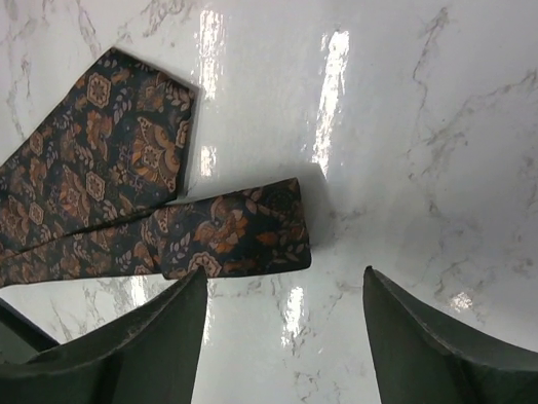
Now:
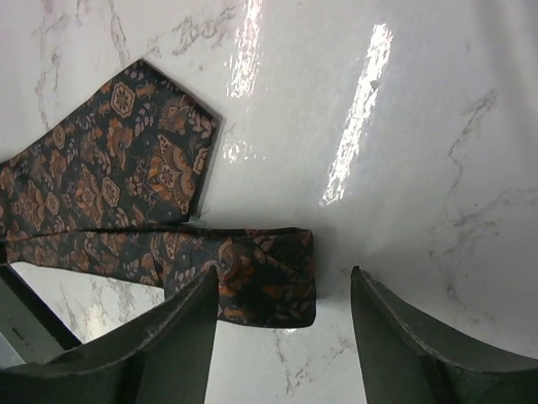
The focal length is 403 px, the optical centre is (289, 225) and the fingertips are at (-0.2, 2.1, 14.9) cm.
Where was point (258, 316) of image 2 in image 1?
[257, 265]
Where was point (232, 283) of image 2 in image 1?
[228, 238]
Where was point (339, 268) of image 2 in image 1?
[327, 213]
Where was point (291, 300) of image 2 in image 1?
[286, 244]
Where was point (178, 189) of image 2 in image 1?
[163, 167]
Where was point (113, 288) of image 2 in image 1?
[107, 290]
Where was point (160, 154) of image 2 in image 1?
[142, 136]
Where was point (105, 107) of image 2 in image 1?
[81, 101]
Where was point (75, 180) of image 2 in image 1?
[57, 183]
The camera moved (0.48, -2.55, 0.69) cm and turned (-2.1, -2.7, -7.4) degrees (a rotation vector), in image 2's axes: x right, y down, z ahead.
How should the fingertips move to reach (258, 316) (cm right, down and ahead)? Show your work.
Match in image 1: (257, 265)
Lens distortion: small
Corrected for the turn = (257, 265) rotated by (2.1, 2.7, 7.4) degrees = (272, 247)
Parallax in y = 247 − 316 = -69 px
Pixels from centre = 247 − 225 = 22 px
Depth = (focal length × move down − pixels from centre × move ahead) ÷ parallax = (403 × (-2.55) − 22 × 0.69) ÷ (-69) = (-1027.65 − 15.18) ÷ (-69) = -1042.83 ÷ (-69) = 15.1 cm
Right of the camera = (x − centre x) × depth ÷ focal length = (258 − 289) × 15.1 ÷ 403 = -1.2 cm
Down from the camera = (y − centre y) × depth ÷ focal length = (316 − 225) × 15.1 ÷ 403 = 3.4 cm
From the fingertips = (right, down, depth) − fingertips = (-1.2, 3.4, 15.1) − (-0.2, 2.1, 14.9) = (-1.0, 1.3, 0.2) cm
Between the fingers? maybe
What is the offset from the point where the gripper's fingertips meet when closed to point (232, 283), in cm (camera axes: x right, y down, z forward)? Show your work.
Match in image 1: (228, 238)
Lens distortion: small
Corrected for the turn = (228, 238) rotated by (2.1, 2.7, 7.4) degrees = (247, 217)
Parallax in y = 217 − 283 = -66 px
Pixels from centre = 217 − 225 = -8 px
Depth = (focal length × move down − pixels from centre × move ahead) ÷ parallax = (403 × (-2.55) − (-8) × 0.69) ÷ (-66) = (-1027.65 − (-5.52)) ÷ (-66) = -1022.13 ÷ (-66) = 15.5 cm
Right of the camera = (x − centre x) × depth ÷ focal length = (232 − 289) × 15.5 ÷ 403 = -2.2 cm
Down from the camera = (y − centre y) × depth ÷ focal length = (283 − 225) × 15.5 ÷ 403 = 2.2 cm
From the fingertips = (right, down, depth) − fingertips = (-2.2, 2.2, 15.5) − (-0.2, 2.1, 14.9) = (-2.0, 0.1, 0.6) cm
Between the fingers? maybe
